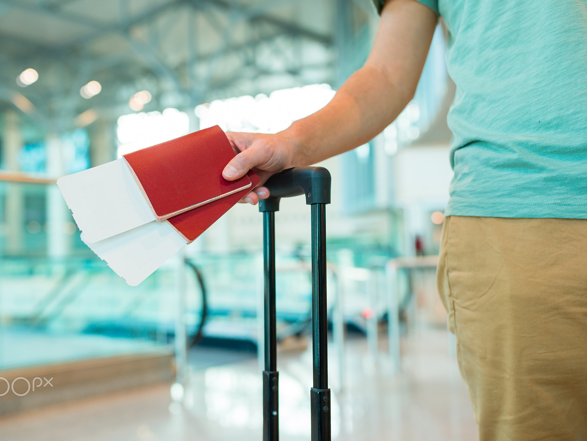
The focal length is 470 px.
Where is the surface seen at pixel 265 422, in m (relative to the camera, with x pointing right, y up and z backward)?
(-0.05, -0.36, -0.84)

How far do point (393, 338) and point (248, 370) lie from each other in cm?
114

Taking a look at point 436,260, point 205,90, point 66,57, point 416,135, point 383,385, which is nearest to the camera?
point 383,385

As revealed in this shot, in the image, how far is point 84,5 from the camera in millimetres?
9914

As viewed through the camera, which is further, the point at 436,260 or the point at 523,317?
the point at 436,260

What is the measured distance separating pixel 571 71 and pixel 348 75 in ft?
29.1

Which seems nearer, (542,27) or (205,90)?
(542,27)

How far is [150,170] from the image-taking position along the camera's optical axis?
64cm

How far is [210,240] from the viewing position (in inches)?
576

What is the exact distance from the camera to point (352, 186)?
33.2ft

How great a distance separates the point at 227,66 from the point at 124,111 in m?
3.67

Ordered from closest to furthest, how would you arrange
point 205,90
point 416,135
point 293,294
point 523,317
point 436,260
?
point 523,317
point 436,260
point 293,294
point 416,135
point 205,90

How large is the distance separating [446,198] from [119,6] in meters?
8.12

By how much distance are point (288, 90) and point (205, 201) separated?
12785 millimetres

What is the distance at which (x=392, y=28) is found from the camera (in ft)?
2.97

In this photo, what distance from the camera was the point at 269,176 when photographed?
0.78 metres

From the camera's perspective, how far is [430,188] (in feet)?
21.4

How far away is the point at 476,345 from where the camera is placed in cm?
68

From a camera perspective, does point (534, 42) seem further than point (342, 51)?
No

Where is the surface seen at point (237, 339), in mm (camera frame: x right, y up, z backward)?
(-615, -1300, -5157)

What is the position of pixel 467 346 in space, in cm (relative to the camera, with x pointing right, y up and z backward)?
(26, -19, -70)

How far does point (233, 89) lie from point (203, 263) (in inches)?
341

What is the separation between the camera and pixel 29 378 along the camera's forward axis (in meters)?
2.64
